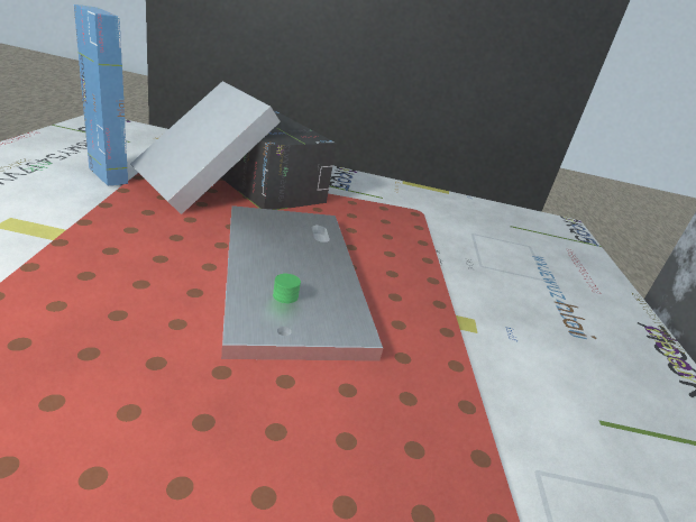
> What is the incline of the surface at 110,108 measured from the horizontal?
Approximately 90 deg.
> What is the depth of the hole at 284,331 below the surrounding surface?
Approximately 0.2 in.
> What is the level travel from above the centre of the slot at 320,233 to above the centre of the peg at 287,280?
Approximately 4.6 in.
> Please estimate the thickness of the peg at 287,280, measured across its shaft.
Approximately 0.7 in.
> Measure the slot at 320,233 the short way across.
Approximately 0.6 in.
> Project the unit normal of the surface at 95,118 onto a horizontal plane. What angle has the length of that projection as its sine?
Approximately 90 deg.
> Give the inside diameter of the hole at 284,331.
Approximately 0.4 in.
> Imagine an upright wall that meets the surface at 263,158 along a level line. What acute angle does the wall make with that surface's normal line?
Approximately 90 deg.
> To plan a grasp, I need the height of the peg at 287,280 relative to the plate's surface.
Approximately 0.6 in.
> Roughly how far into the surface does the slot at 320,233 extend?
Approximately 0.4 in.
